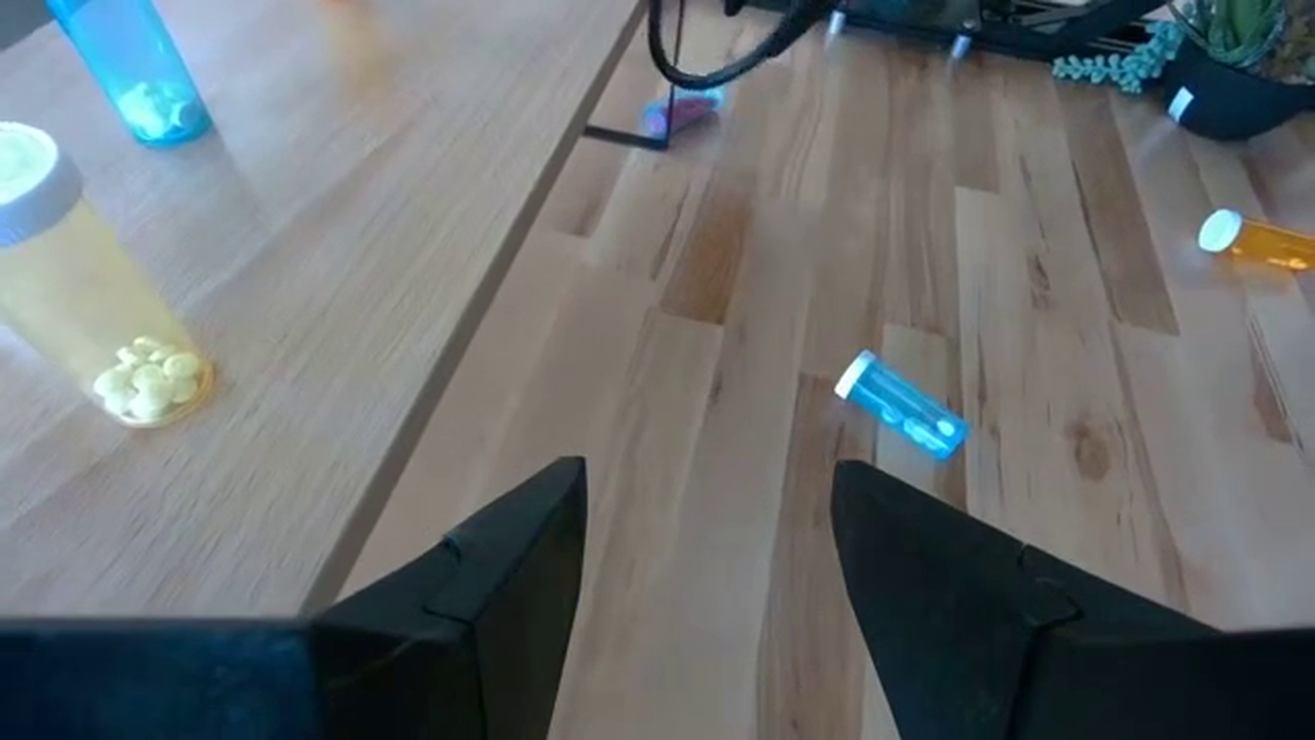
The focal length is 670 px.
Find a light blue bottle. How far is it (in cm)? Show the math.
Pixel: (870, 387)
Edge pixels: (847, 368), (954, 447)
Size in the image = √((954 − 847)² + (447 − 368)²) = 133 px
Physical size ≈ 6.4 cm
Distance from the camera = focal length × physical size ÷ size in the image = 670 × 6.4 ÷ 133 = 32.2 cm
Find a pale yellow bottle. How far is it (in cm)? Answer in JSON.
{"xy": [85, 307], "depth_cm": 12.3}
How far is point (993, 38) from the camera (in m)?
0.56
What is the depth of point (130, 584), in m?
0.13
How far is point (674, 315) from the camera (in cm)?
37.4
